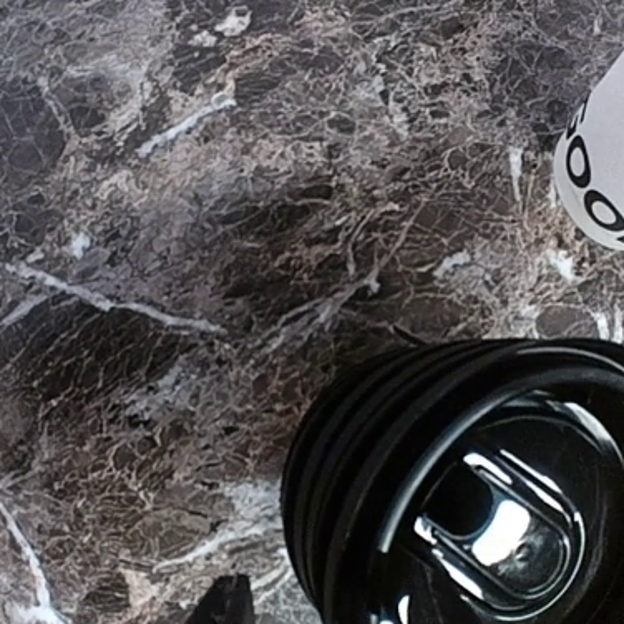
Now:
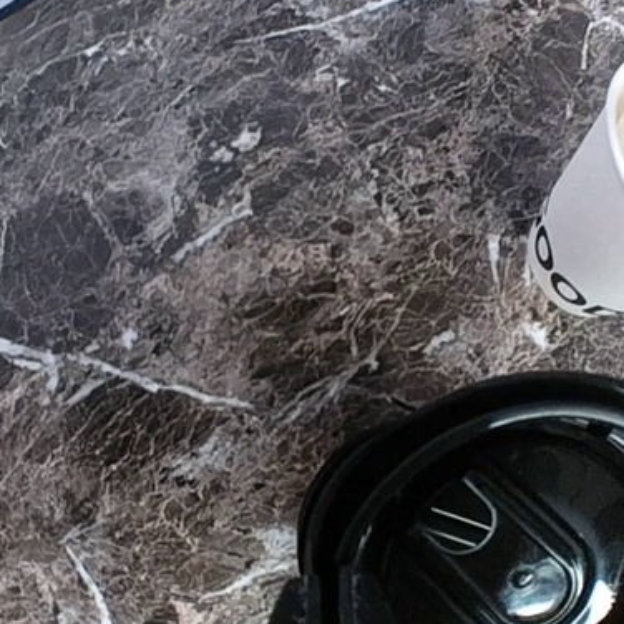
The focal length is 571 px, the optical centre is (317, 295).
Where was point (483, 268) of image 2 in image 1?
[504, 183]
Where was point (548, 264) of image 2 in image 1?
[583, 180]
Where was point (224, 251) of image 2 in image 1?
[200, 145]
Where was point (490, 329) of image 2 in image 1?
[510, 253]
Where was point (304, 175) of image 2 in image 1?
[299, 64]
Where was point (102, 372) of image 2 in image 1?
[44, 286]
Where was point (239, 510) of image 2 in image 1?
[205, 459]
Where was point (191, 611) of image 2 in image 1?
[144, 582]
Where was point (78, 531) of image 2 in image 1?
[11, 481]
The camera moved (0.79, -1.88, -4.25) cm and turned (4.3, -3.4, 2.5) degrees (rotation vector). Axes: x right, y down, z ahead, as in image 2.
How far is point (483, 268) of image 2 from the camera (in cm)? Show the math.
Same point in image 1: (504, 183)
Lens distortion: too large to triangulate
Estimated depth ≈ 25.3 cm
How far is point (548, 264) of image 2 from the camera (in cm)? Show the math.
Same point in image 1: (583, 180)
Lens distortion: too large to triangulate
Estimated depth ≈ 22.9 cm
